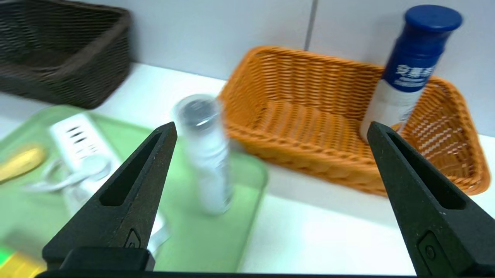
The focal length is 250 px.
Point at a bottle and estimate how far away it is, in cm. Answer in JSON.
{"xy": [432, 20], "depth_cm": 23.5}
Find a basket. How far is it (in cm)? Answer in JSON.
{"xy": [296, 95], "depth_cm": 41.8}
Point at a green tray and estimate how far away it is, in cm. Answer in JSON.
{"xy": [203, 247], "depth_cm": 27.7}
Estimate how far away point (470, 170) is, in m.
0.253
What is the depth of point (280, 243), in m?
0.284
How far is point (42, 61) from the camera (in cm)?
50.5
